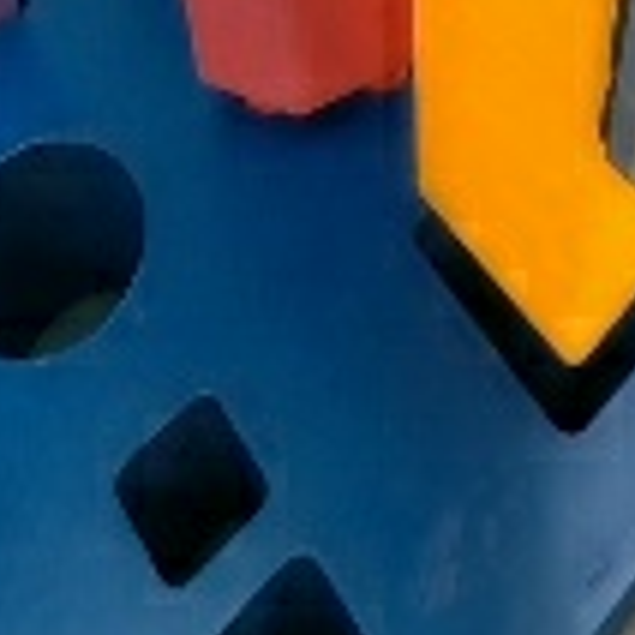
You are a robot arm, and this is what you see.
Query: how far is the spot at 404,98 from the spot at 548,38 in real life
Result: approximately 8.5 cm
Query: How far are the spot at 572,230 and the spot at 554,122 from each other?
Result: approximately 1.8 cm
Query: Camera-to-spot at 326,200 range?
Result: approximately 21.5 cm
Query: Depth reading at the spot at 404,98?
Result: approximately 22.4 cm
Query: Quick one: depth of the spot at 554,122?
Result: approximately 15.0 cm
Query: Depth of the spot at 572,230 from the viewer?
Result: approximately 16.1 cm
